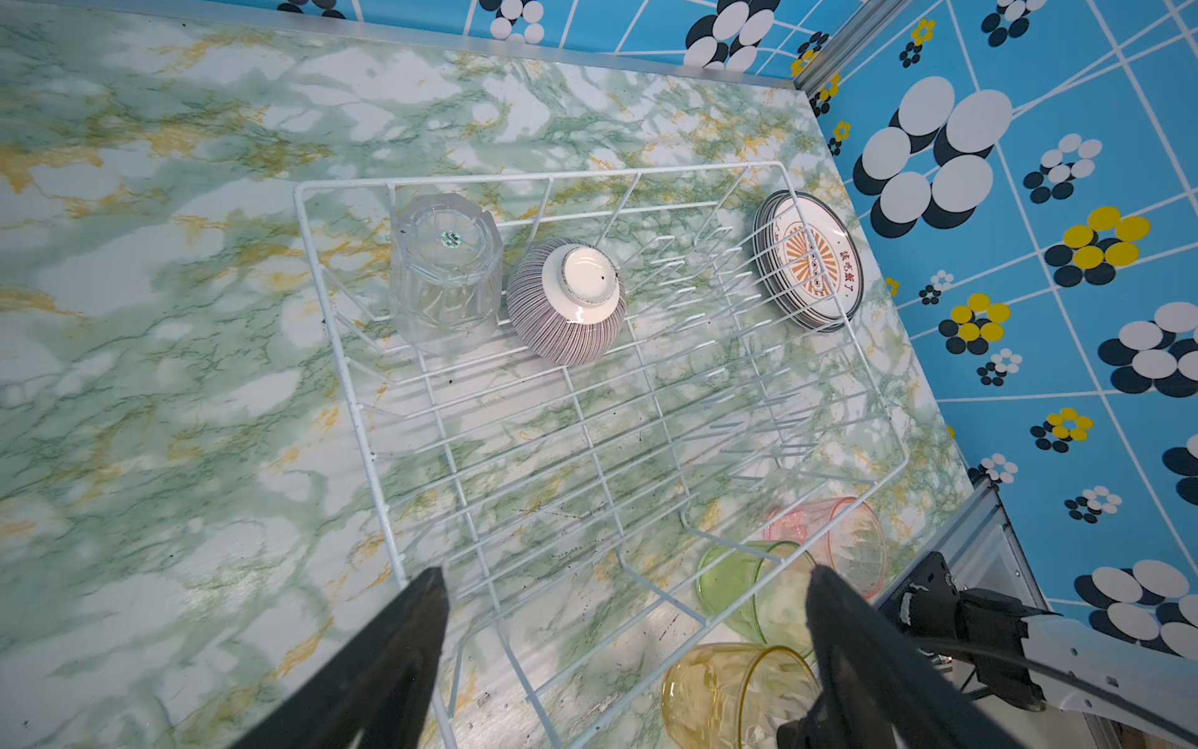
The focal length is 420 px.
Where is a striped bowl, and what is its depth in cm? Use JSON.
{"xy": [568, 303], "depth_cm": 34.4}
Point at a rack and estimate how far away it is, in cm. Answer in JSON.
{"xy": [563, 482], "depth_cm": 37.9}
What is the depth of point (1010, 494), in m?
0.688
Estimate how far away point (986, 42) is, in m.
0.598
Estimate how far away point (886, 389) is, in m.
0.638
